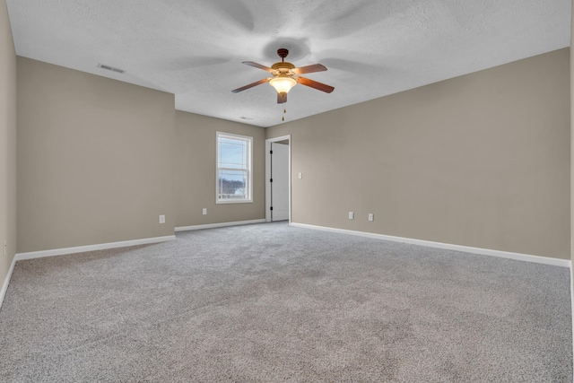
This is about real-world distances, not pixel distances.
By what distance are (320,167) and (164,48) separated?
3637 millimetres

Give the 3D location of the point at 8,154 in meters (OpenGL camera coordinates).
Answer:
(-2.66, 0.35, -2.75)

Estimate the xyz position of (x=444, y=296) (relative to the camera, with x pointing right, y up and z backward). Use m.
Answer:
(1.28, -0.86, -2.35)

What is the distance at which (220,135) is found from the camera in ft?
21.3

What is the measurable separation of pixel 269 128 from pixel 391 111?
326 cm

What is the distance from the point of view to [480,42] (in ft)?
10.1

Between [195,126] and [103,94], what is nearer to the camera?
[103,94]

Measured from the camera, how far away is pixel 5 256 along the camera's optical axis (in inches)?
98.0

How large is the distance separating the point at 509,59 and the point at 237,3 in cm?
330

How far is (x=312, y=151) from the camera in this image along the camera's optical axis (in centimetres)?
618

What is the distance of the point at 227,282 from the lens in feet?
8.70

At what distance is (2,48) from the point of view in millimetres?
2258

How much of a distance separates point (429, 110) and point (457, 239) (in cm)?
193

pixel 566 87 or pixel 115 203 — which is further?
pixel 115 203

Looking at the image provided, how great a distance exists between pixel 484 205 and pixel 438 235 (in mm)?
750

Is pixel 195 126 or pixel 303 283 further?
pixel 195 126

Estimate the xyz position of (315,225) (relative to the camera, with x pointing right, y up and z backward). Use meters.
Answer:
(0.60, -0.73, -6.12)

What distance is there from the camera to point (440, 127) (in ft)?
13.8

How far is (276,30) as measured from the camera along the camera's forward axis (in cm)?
287

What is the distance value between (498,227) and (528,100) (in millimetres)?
1576

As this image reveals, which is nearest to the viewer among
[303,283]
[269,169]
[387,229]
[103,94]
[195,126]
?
[303,283]

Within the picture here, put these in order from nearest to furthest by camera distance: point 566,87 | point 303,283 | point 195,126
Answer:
1. point 303,283
2. point 566,87
3. point 195,126

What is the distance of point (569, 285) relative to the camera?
2.55m
